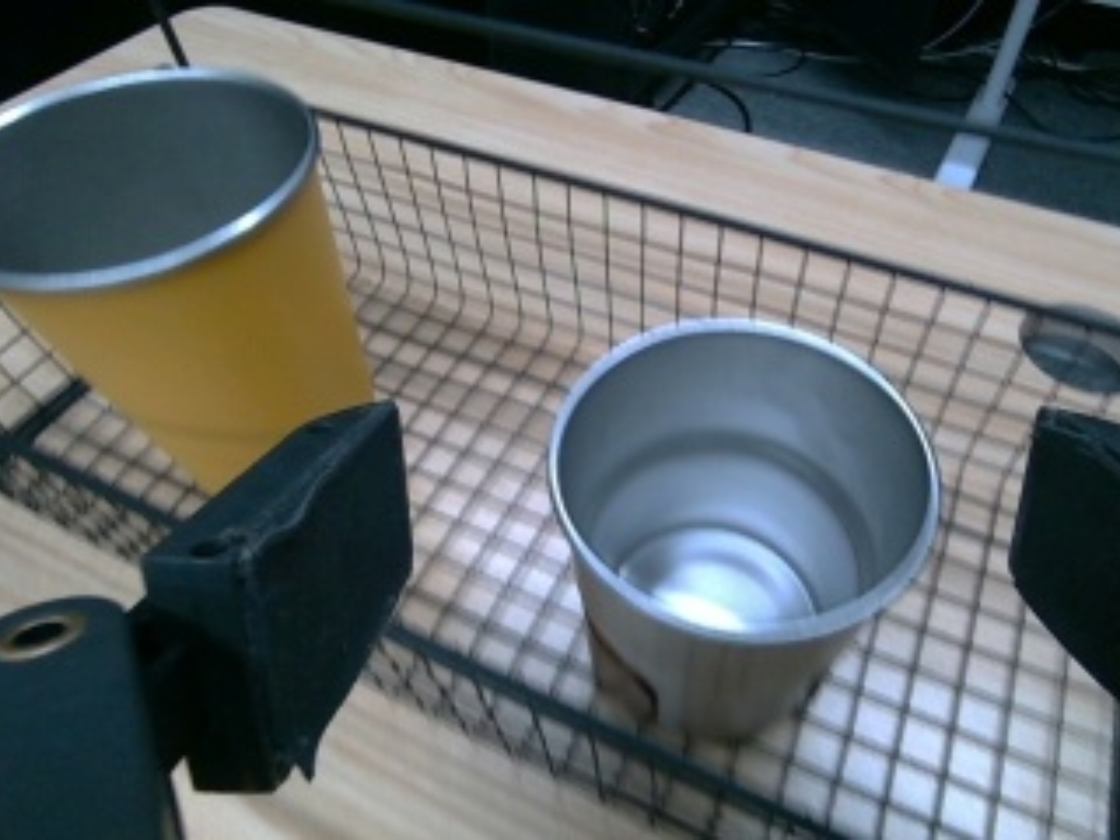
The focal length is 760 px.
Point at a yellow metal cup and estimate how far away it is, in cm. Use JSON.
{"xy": [124, 204], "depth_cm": 21.4}
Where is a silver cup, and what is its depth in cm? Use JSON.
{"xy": [747, 481], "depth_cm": 21.9}
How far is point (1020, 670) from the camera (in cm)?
21.4
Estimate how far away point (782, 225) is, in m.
0.341
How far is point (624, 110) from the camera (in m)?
0.404
